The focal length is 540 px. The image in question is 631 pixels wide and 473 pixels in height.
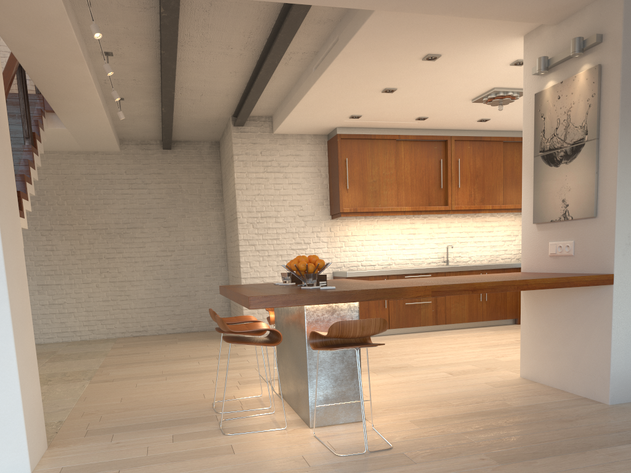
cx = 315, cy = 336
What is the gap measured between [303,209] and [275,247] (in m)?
0.67

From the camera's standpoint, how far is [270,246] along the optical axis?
7.47 meters

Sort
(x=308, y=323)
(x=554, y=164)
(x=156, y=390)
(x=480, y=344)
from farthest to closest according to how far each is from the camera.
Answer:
(x=480, y=344) > (x=156, y=390) > (x=554, y=164) > (x=308, y=323)

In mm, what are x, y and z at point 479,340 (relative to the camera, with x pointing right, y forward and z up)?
(2055, 6724, -54)

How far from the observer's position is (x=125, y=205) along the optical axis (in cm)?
834

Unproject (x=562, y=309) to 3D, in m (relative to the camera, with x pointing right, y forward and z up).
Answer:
(1.91, 4.16, 0.21)

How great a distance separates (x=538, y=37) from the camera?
4.16m

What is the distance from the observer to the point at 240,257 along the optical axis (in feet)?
24.2

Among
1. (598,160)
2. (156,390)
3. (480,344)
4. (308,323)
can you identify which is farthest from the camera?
(480,344)

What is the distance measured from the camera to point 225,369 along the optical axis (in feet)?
18.5

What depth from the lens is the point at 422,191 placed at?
7570 millimetres

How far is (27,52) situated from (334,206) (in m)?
4.06

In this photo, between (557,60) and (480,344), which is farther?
(480,344)

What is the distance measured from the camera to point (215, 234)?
877 cm

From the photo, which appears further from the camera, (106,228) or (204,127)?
(106,228)

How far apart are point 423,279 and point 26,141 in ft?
15.0

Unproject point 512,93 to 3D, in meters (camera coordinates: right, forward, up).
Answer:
(2.12, 5.76, 2.60)

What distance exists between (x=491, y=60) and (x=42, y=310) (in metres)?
7.00

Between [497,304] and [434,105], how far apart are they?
119 inches

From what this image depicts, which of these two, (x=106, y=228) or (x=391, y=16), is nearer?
(x=391, y=16)

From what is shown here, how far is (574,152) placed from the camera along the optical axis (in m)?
3.87

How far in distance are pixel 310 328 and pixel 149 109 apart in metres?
4.74

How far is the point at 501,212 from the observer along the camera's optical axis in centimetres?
788
